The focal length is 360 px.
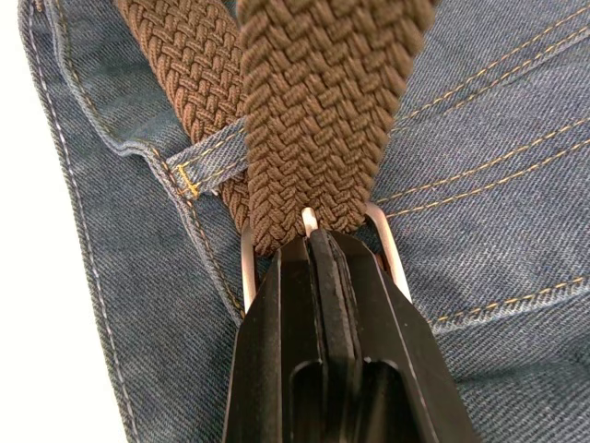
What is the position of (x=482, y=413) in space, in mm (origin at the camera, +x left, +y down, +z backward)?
(-40, 42, -77)

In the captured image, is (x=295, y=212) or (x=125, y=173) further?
(x=125, y=173)

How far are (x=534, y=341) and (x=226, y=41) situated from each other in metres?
0.11

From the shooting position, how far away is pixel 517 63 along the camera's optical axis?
4.24 inches

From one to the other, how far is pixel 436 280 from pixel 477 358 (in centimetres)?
1.9

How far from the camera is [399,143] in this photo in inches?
4.13

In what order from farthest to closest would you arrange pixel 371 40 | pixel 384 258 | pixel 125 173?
pixel 125 173 → pixel 384 258 → pixel 371 40

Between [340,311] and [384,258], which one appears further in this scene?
[384,258]

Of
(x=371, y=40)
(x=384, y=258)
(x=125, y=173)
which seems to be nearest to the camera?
(x=371, y=40)

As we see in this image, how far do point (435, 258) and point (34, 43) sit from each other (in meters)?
0.14

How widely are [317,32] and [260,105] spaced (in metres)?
0.02

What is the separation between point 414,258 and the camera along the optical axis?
91 millimetres

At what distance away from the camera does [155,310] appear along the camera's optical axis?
93 millimetres

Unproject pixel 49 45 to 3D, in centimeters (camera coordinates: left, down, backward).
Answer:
(8.1, -5.7, -12.0)

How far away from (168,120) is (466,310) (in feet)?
0.31

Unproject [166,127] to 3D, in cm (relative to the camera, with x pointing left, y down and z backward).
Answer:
(3.7, -2.7, -10.6)

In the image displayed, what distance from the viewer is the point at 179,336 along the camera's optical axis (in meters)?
0.09

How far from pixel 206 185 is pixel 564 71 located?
10.6 cm

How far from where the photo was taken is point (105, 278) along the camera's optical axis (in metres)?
0.10

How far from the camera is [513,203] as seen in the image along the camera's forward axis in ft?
0.30

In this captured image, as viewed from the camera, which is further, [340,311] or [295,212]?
[295,212]

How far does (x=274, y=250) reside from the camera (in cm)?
9.2

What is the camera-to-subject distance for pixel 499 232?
0.294ft
